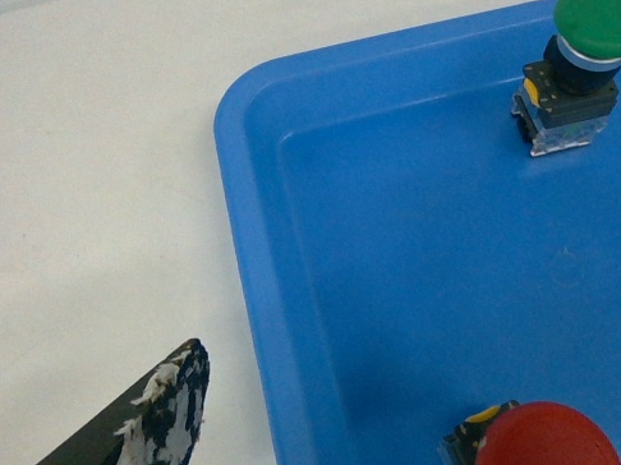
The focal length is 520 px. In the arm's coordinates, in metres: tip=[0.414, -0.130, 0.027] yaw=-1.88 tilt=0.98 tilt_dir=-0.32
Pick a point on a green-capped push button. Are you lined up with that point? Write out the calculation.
Green-capped push button: at (587, 61)
Spot straight below the gripper: (409, 422)
Gap right in the image ≈ 0.070 m
Gap up in the image ≈ 0.121 m
Image right, in the arm's axes = (cos(yaw), sin(yaw)) = (cos(-1.88), sin(-1.88)) = (-0.304, -0.953)
Image up, in the arm's axes = (-sin(yaw), cos(yaw)) = (0.953, -0.304)
Move = gap right · image right + gap up · image up = 0.070 · (-0.304, -0.953) + 0.121 · (0.953, -0.304) = (0.094, -0.103) m
Goal = tip + move = (0.414, -0.130) + (0.094, -0.103) = (0.508, -0.233) m
Length of the move = √(0.094² + (-0.103)²) = 0.139 m
Lined up (within 0.02 m)? 0.139 ≥ 0.02, so no
